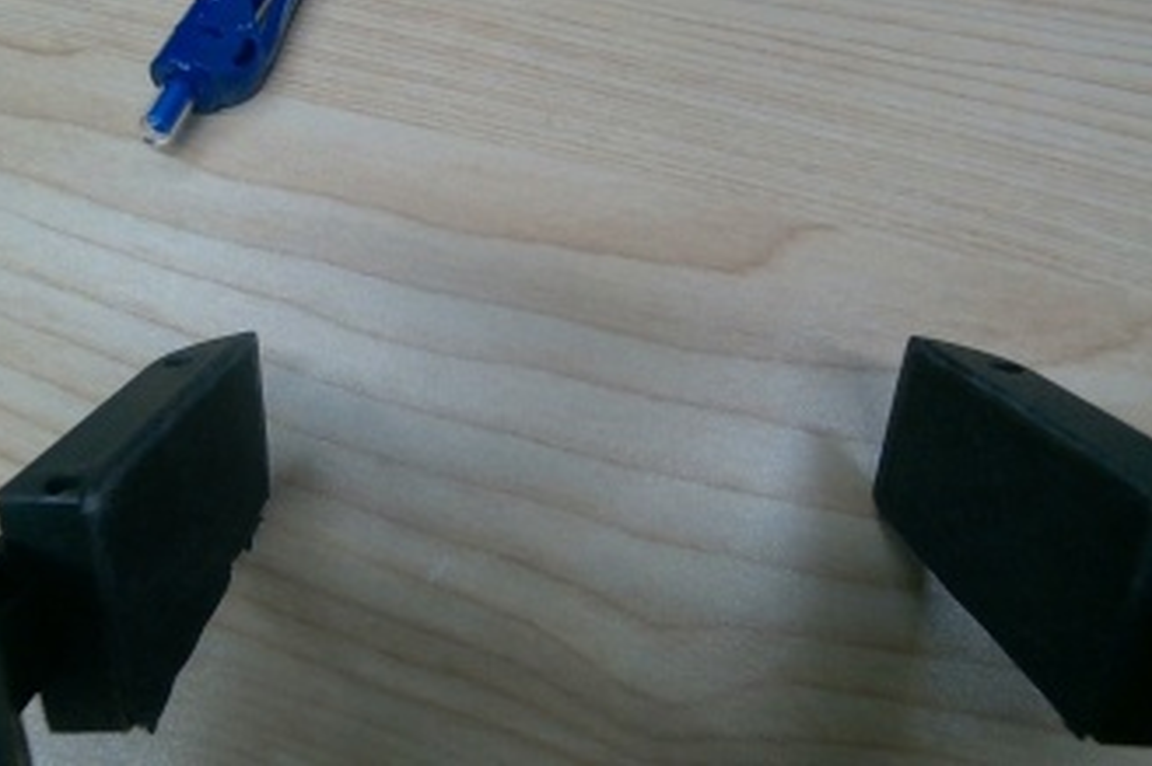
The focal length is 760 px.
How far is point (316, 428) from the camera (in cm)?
10.7
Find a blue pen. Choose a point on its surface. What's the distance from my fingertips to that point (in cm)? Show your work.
Where the fingertips would meet: at (556, 390), depth ≈ 11.2 cm
Blue pen: at (215, 57), depth ≈ 12.7 cm
Forward = object depth − fingertip depth = 12.7 − 11.2 = 1.5 cm
Right of the fingertips ≈ -5.6 cm
Down from the fingertips ≈ -5.5 cm
Distance = √(forward² + right² + down²) = √(1.5² + (-5.6)² + (-5.5)²) = 8.0 cm
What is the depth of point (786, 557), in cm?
10.0
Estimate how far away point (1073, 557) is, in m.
0.065
